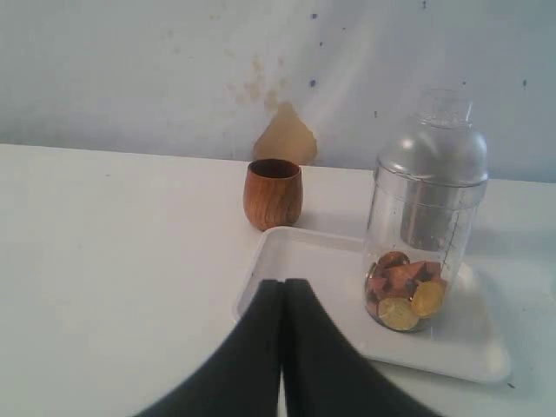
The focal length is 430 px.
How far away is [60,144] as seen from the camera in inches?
32.48

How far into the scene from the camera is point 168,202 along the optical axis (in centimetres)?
59.2

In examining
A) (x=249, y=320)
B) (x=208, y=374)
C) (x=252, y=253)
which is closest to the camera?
(x=208, y=374)

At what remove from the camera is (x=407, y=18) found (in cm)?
64.0

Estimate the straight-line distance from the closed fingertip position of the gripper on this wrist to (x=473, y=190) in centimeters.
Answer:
23.4

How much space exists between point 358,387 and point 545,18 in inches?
28.28

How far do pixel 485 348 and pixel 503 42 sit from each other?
477 mm

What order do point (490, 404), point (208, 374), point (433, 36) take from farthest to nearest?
point (433, 36) > point (490, 404) > point (208, 374)

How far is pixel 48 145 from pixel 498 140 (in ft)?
2.67

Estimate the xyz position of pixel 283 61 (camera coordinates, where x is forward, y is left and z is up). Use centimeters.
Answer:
(69.5, -1.2, 20.8)

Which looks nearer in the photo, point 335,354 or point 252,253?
point 335,354

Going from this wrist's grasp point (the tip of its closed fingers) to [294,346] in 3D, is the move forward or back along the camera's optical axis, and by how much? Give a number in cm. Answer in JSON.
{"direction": "back", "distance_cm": 3.1}

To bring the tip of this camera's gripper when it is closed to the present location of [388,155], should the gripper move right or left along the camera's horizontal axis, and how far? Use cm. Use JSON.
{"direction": "right", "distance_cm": 8.3}

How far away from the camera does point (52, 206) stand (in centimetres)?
56.3

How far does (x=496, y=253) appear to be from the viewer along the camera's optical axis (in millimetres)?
509

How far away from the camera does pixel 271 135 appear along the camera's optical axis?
76.4 cm

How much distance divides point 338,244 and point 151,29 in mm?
466

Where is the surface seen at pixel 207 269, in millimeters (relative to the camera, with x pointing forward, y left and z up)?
(456, 74, -86)

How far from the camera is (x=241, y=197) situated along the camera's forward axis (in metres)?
0.62

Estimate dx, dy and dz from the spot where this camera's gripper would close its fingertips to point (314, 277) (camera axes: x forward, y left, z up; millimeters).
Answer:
(323, -37, -59)

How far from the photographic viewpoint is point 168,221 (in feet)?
1.79

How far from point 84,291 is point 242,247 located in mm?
171

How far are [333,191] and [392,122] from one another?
174mm

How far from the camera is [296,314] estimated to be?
0.10 m

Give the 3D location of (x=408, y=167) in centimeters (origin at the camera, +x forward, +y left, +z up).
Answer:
(30.9, -9.5, 1.6)

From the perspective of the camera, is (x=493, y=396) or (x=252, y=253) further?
(x=252, y=253)

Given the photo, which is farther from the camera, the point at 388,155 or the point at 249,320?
the point at 388,155
